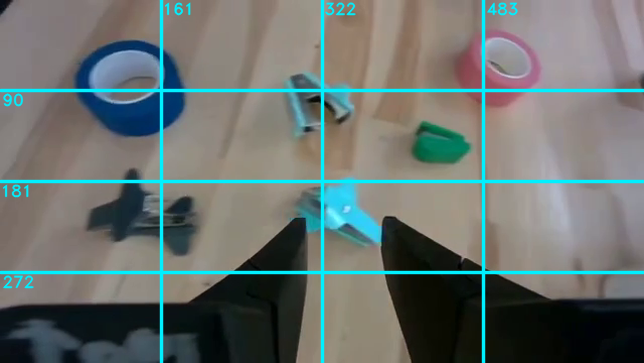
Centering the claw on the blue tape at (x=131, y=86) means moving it 14.6 cm left and 3.8 cm up.
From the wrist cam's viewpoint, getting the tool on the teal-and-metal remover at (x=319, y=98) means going up.
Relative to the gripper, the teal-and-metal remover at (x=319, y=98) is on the left.
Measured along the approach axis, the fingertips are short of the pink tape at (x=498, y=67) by 19.8 cm.
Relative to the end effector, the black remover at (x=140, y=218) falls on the left.
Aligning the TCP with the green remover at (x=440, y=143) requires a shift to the right.
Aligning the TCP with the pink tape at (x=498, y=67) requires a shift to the right.
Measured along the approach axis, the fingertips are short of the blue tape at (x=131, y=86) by 14.5 cm.
